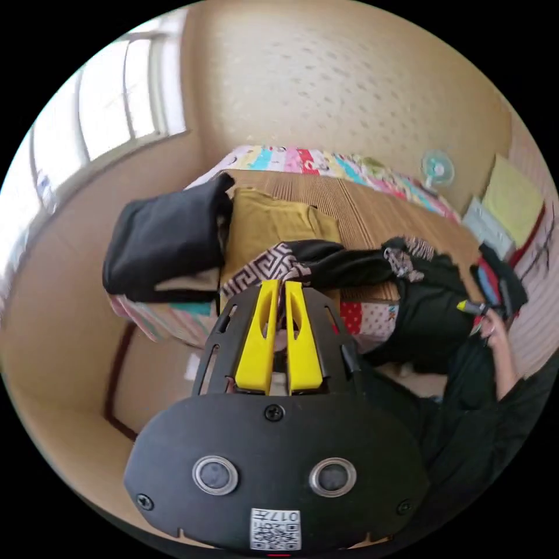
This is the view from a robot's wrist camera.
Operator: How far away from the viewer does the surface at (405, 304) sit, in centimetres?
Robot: Around 42.0 centimetres.
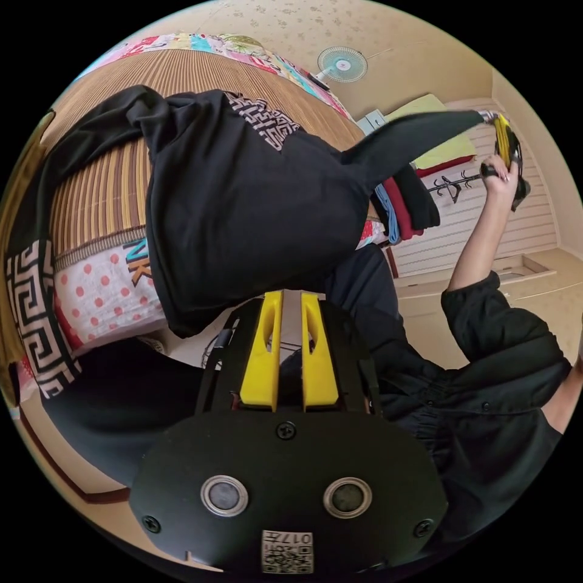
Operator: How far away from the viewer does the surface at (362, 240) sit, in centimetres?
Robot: Around 50.3 centimetres.
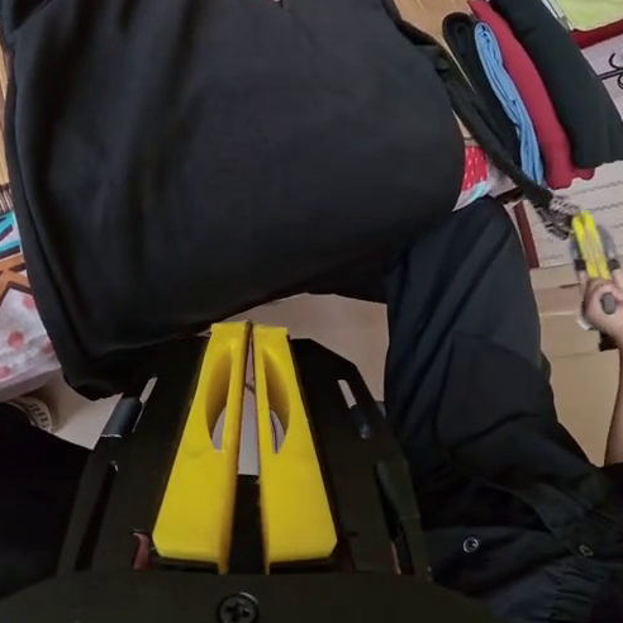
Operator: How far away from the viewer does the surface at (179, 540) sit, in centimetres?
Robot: Around 5.5 centimetres.
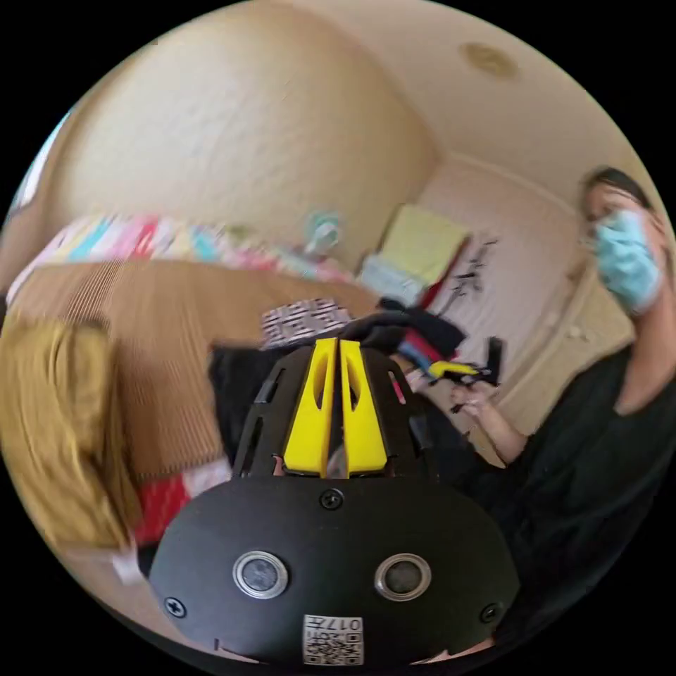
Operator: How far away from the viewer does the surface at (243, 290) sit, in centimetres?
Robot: Around 71.9 centimetres.
